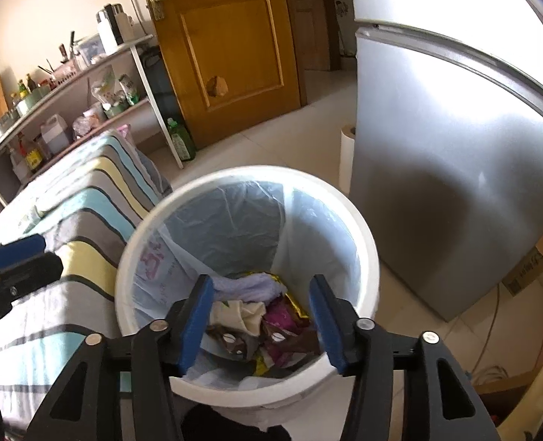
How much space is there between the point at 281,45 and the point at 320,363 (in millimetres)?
1490

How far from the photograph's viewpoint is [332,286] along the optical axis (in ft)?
0.81

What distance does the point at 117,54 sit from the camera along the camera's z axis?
2.106 ft

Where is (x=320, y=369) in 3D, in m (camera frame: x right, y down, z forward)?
(0.033, 0.096, 0.125)

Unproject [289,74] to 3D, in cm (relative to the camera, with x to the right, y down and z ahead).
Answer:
(12.4, -91.9, 125.2)

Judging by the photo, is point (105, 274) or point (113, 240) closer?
point (105, 274)

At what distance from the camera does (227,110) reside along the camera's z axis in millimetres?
1202

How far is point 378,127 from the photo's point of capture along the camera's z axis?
0.43 metres

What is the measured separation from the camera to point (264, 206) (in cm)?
29.3

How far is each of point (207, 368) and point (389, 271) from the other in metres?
0.62

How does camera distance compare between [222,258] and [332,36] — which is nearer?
[222,258]

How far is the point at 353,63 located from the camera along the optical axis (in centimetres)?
227.8

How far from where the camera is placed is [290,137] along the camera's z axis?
123.5 cm

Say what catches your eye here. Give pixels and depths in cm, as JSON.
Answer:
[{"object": "white trash bin", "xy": [365, 255], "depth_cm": 17.6}]

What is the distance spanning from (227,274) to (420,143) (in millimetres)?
419

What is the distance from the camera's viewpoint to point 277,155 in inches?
44.52

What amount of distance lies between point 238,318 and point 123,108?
4.247 feet

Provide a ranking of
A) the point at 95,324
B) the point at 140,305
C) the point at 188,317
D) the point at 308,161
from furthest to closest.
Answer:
the point at 308,161 > the point at 140,305 > the point at 95,324 > the point at 188,317
